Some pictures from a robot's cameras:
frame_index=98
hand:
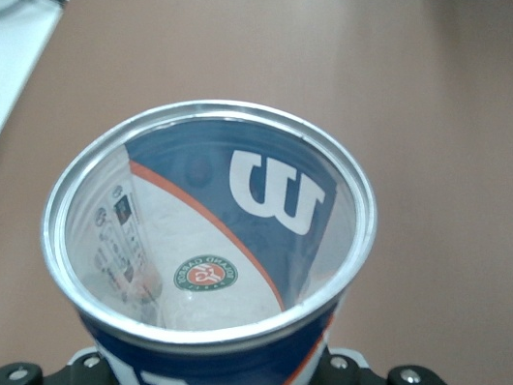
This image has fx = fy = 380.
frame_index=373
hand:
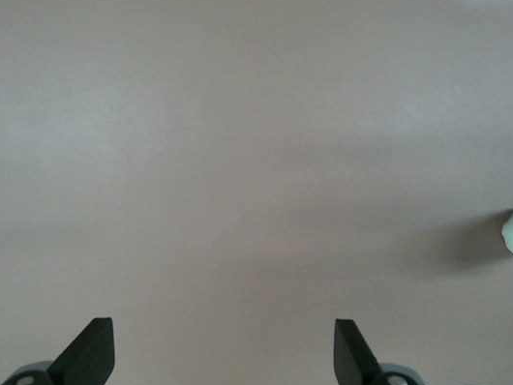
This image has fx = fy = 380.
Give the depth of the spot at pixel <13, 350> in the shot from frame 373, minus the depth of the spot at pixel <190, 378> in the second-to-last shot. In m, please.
0.459
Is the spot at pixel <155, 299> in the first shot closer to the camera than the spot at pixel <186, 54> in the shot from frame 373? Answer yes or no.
Yes
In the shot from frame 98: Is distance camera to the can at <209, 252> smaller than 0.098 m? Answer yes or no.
No
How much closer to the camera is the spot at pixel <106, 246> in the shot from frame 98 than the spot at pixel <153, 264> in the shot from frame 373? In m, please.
0.399
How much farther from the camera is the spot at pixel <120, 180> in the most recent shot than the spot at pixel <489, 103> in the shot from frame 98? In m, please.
0.126
